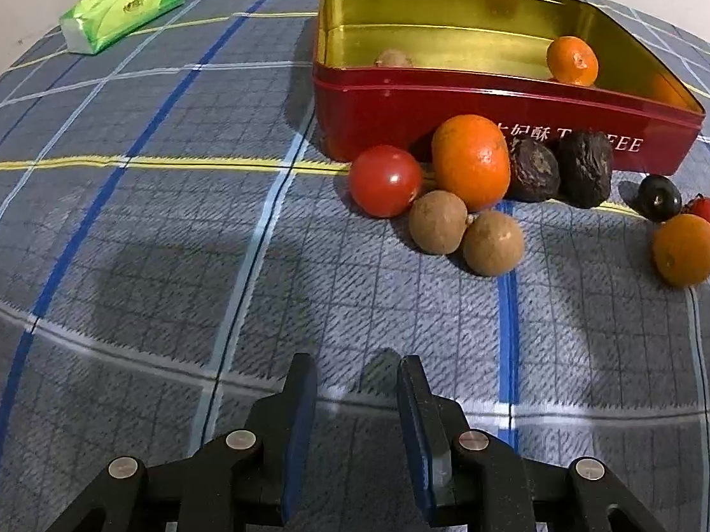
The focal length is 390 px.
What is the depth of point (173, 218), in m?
0.173
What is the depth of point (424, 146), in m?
0.180
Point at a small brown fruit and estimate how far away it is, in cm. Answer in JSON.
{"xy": [438, 219], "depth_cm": 14.3}
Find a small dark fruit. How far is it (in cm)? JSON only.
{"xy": [661, 202], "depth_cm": 15.6}
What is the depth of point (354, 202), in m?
0.175
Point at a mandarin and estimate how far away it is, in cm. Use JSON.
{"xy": [470, 147], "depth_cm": 14.4}
